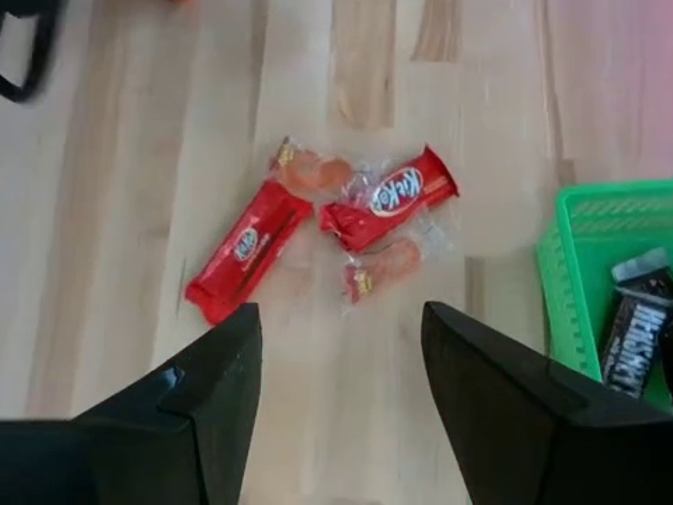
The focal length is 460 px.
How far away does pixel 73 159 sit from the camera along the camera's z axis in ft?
0.929

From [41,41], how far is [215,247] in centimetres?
19.7

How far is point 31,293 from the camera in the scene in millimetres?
264

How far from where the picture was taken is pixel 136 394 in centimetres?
6.2

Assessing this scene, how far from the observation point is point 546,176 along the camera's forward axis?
0.283 m

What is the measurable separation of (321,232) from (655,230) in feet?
0.623

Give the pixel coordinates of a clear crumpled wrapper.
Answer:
(386,263)

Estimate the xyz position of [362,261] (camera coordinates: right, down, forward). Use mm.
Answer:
(14, 5, 260)

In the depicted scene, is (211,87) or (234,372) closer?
(234,372)

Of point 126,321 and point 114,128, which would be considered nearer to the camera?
point 126,321

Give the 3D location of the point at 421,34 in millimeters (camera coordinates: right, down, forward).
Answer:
(56, -144, 304)

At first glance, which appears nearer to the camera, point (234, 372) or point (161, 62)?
point (234, 372)

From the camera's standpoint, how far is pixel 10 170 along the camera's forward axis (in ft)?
0.921

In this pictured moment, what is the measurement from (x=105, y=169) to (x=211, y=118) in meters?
0.074

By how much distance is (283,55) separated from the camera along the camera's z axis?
30.0 centimetres

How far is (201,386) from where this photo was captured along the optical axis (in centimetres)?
6.5

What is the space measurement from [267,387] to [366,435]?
6.0cm

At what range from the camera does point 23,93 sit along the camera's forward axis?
0.961ft
